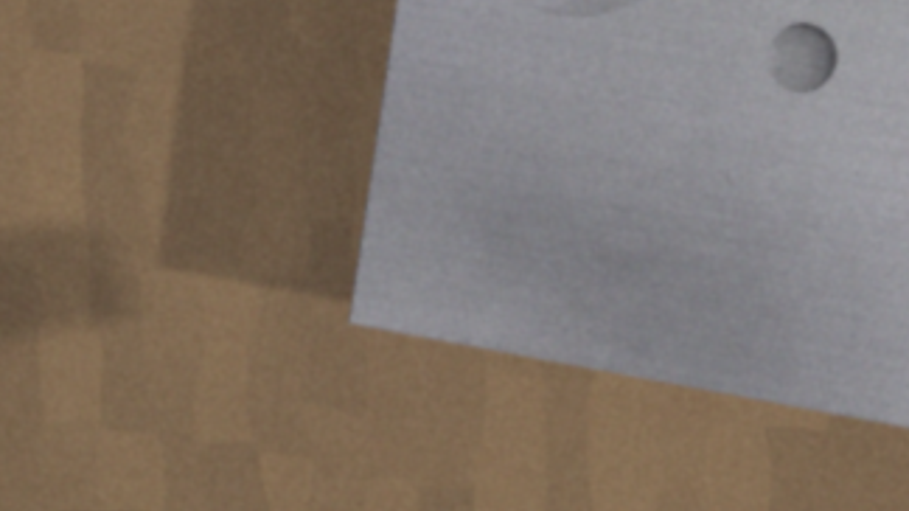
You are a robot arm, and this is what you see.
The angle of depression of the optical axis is 78 degrees.
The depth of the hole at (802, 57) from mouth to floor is 8 mm.
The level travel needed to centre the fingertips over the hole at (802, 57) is 67 mm.
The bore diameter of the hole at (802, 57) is 12 mm.
